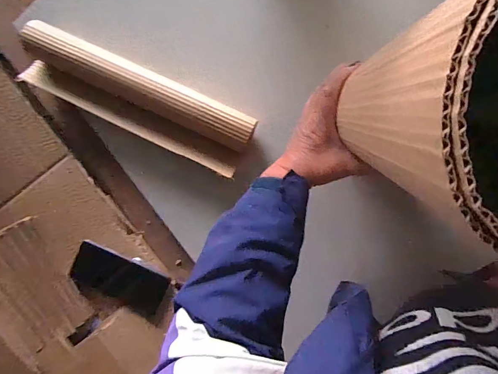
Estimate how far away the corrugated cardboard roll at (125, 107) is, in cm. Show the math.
Edge pixels: (20, 40), (247, 147)
True span ≈ 41.0 cm
Span in the image = √((247 - 20)² + (147 - 40)²) = 251 px
Focal length ≈ 330 px
Depth = focal length × true span / span in the image = 330 × 41.0 / 251 = 53.9 cm
